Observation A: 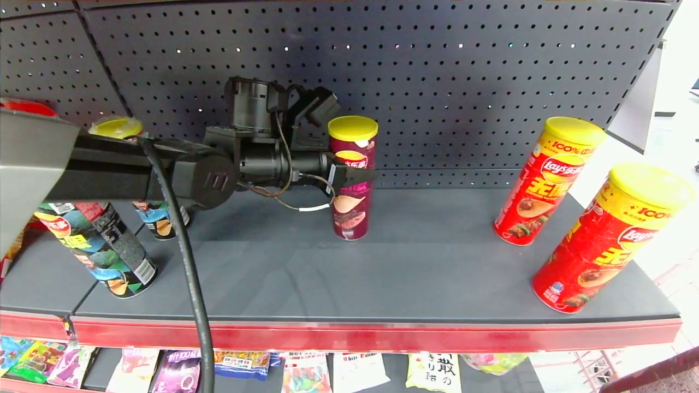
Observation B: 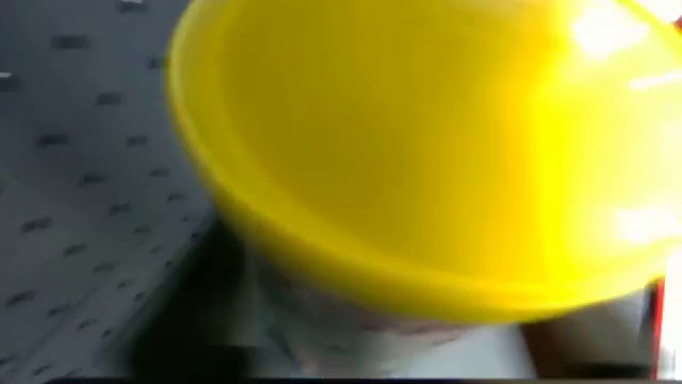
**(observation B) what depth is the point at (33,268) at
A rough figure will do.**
Approximately 0.15 m

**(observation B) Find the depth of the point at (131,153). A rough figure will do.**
Approximately 0.17 m

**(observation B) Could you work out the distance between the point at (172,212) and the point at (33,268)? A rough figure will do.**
Approximately 0.07 m

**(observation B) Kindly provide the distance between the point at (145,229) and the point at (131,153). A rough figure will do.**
Approximately 0.05 m

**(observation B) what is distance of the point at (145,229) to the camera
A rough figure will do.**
Approximately 0.20 m

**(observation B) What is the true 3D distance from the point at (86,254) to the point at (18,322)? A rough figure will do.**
Approximately 0.04 m

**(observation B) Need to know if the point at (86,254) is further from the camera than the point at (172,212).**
No

